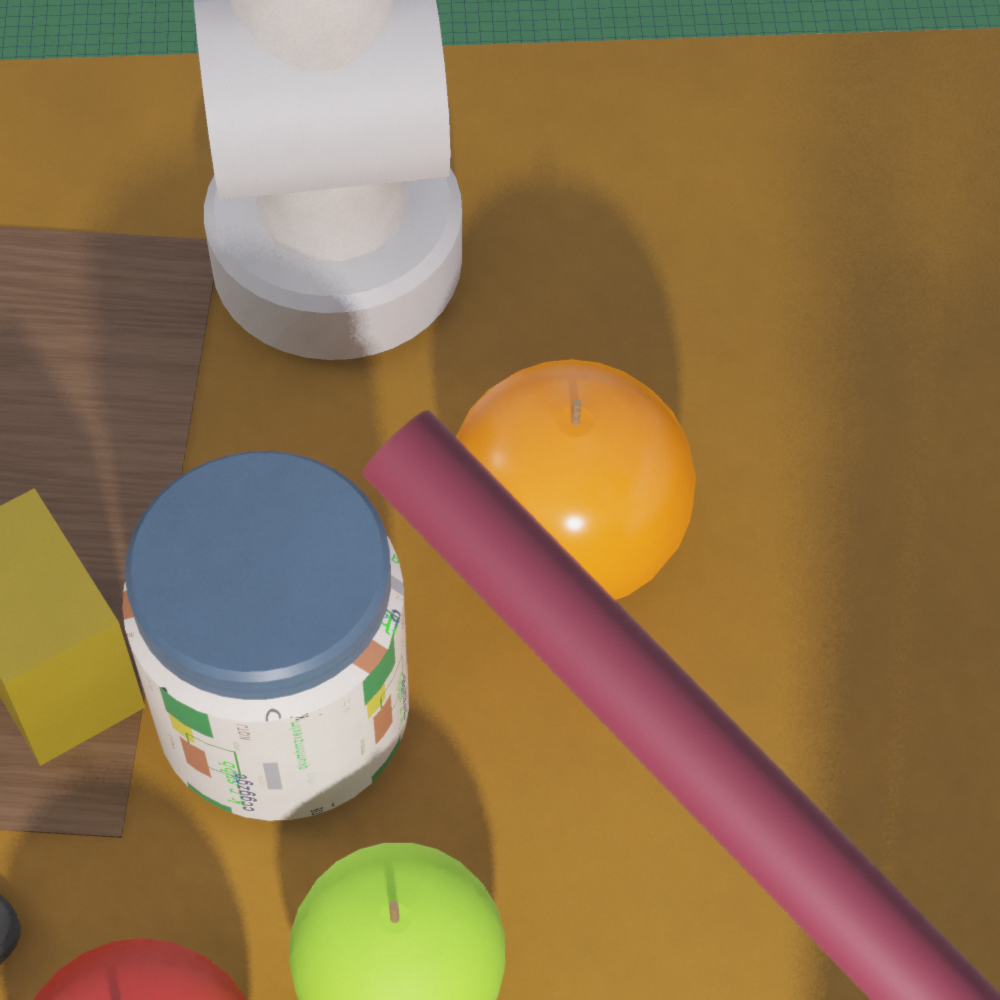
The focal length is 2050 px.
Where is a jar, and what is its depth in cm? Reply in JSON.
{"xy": [269, 633], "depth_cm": 54.1}
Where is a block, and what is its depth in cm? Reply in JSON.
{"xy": [56, 637], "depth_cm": 58.1}
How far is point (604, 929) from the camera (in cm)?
60.0
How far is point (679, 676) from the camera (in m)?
0.27
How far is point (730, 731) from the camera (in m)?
0.27
